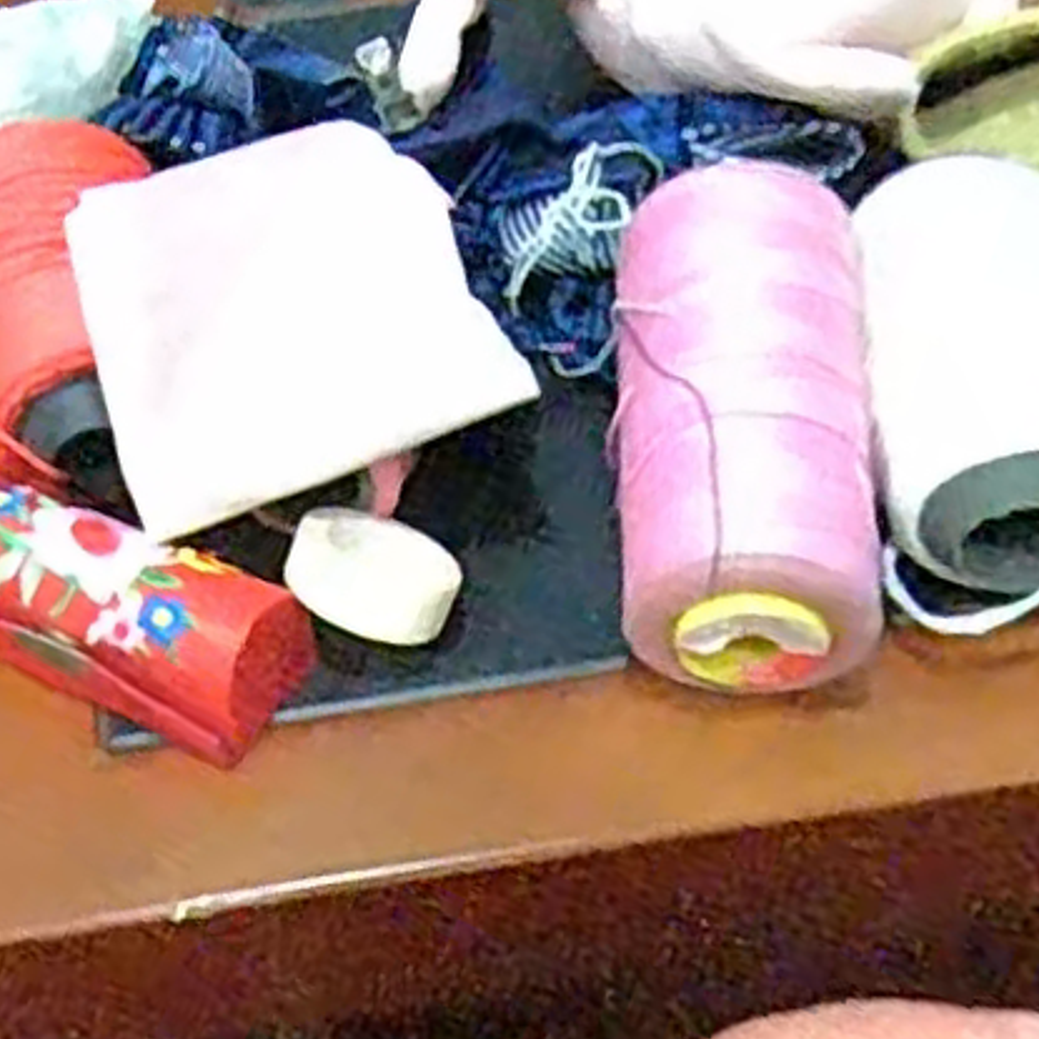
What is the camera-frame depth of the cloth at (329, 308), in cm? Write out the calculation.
Edges: (96, 377), (455, 239)
Real span parallel to the image plane ≈ 8.2 cm
Span in the image = sqrt((455 - 96)^2 + (377 - 239)^2) = 385 px
Focal length ≈ 1480 px
Depth = focal length * real span / span in the image = 1480 * 8.2 / 385 = 31.5 cm
